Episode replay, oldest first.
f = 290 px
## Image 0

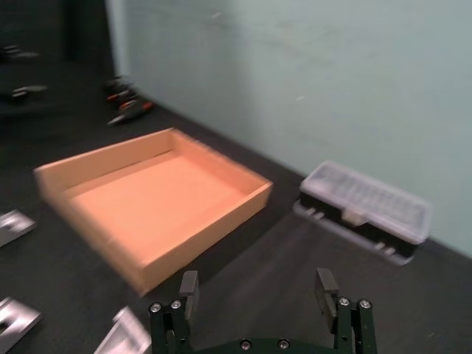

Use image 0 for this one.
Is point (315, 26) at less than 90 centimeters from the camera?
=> Yep
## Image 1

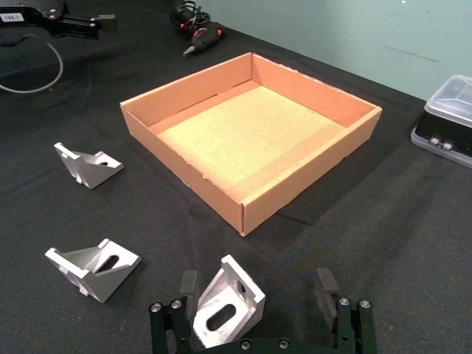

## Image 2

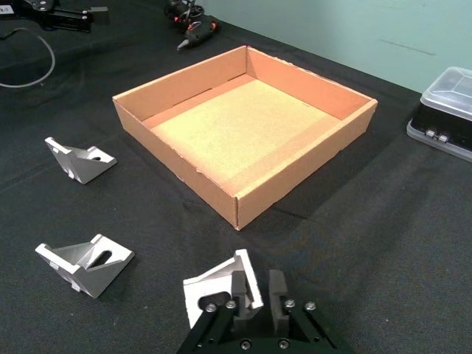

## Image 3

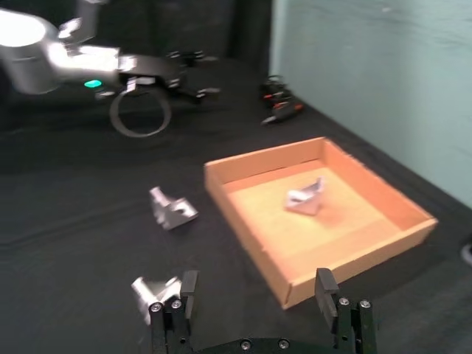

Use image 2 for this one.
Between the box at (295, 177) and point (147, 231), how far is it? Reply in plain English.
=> Approximately 13.5 centimeters.
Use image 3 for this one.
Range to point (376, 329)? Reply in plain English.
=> Close to 26.4 centimeters.
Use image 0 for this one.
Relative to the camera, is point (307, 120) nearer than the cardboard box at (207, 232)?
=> Nope
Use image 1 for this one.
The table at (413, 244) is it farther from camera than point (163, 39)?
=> Nope
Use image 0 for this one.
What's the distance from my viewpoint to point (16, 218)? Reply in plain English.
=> Estimated at 30.9 centimeters.
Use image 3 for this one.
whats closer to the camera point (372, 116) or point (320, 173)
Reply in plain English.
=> Point (320, 173) is closer.
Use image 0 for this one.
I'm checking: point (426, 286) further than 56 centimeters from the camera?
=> Nope
